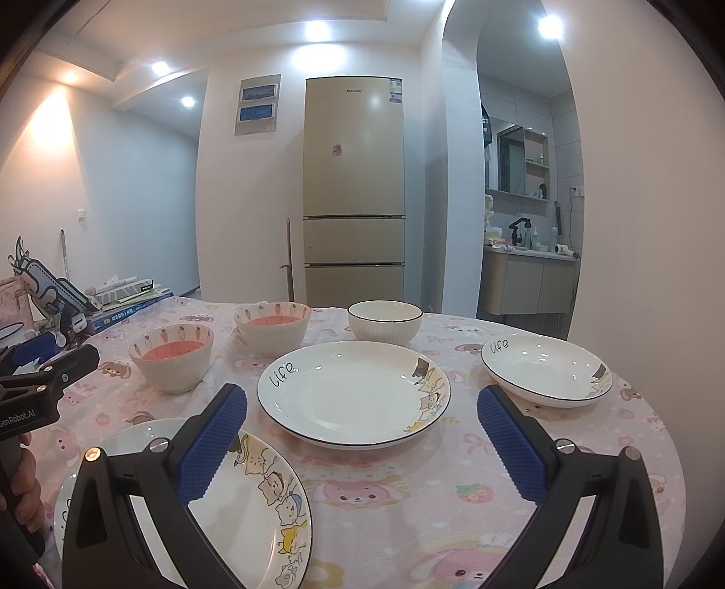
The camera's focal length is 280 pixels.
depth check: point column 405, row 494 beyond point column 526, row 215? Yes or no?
no
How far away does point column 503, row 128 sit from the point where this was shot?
around 1.53 m
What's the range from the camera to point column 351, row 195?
around 1.24 m
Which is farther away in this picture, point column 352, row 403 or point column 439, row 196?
point column 439, row 196
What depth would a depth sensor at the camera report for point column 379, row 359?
around 0.35 m
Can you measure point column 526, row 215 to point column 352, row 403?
around 2.05 m
